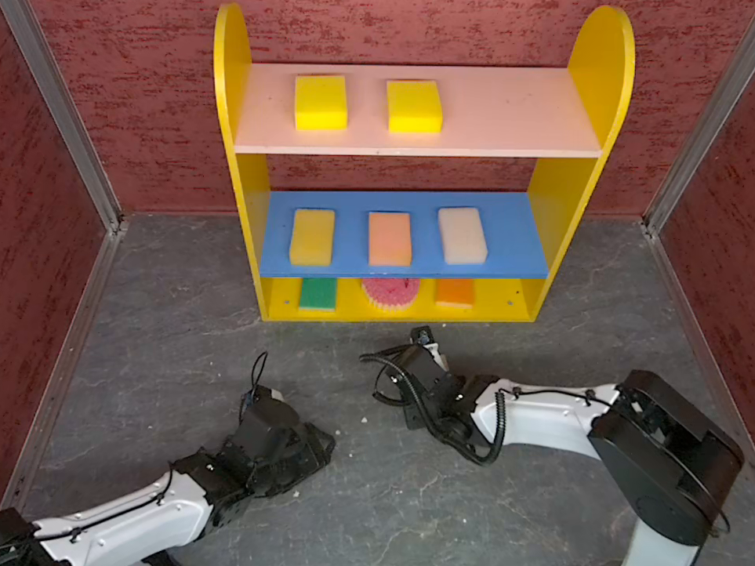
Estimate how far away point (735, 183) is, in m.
1.03
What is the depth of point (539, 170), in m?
1.02
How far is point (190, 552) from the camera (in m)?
0.81
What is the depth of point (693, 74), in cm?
100.8
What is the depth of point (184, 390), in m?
0.97
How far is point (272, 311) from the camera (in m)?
1.06
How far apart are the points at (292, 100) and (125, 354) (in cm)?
56.1
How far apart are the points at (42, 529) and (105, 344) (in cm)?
61.2
